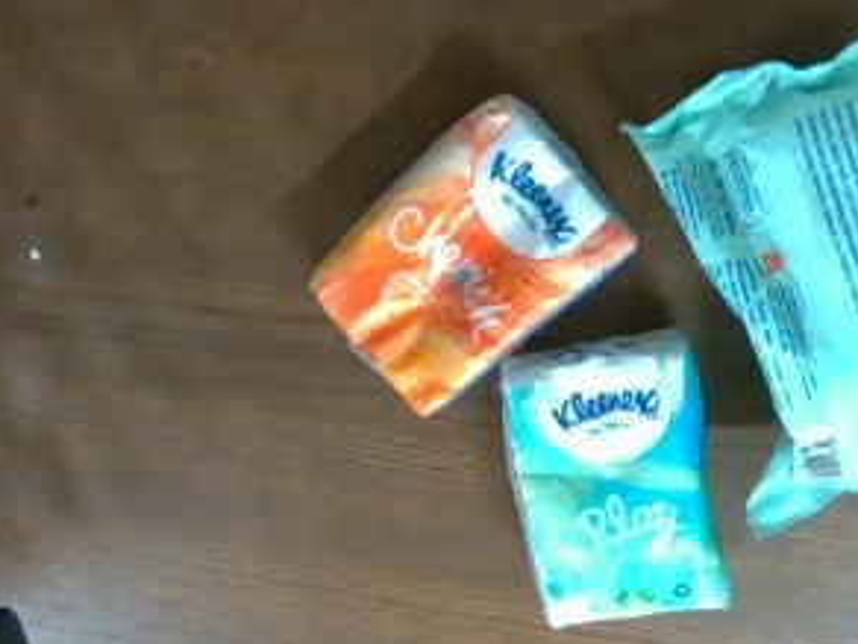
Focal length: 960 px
[request] If the image were rotated by four quarter turns, would the green wipes pouch sit on the left or right?
[reply] Right
[request] Which half of the picture (left or right) would you mask so that the teal tissue pack at pixel <615, 486> stays visible?
[reply] Left
[request] Going sideways from the left border of the picture to the teal tissue pack at pixel <615, 486>, would the path cross the orange tissue pack at pixel <474, 254>'s horizontal position?
[reply] Yes
[request] Which side of the green wipes pouch is the midpoint between the green wipes pouch and the orange tissue pack at pixel <474, 254>, right or left?
[reply] Left
